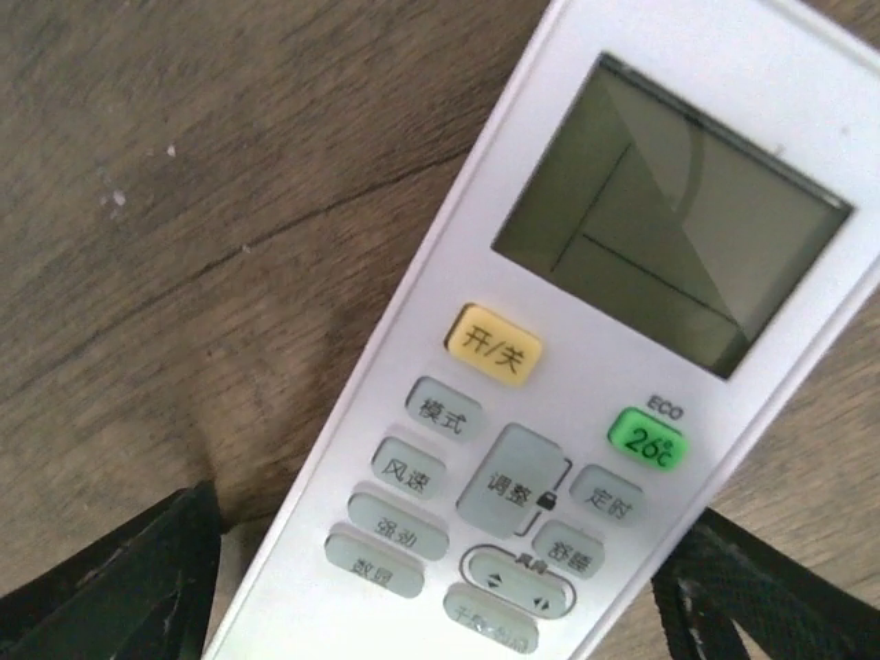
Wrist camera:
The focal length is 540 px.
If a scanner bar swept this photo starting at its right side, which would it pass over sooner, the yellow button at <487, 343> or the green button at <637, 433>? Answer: the green button
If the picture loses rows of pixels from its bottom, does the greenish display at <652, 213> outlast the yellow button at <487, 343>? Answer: yes
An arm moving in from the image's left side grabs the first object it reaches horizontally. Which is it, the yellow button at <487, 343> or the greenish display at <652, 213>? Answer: the yellow button
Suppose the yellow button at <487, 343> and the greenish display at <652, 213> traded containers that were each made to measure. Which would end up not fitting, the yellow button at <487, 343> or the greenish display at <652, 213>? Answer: the greenish display
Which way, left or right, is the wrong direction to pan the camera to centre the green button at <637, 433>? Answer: left
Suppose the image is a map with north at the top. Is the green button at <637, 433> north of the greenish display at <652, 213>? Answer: no
